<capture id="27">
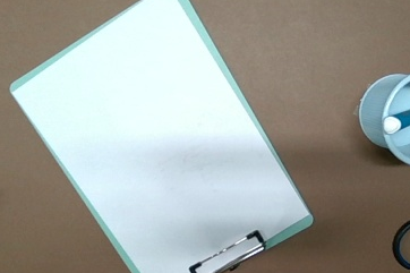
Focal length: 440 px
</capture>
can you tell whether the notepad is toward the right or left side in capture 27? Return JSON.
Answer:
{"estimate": "left"}
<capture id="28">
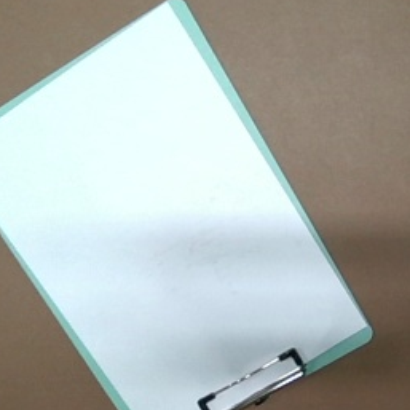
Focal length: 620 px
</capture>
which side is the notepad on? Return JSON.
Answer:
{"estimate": "left"}
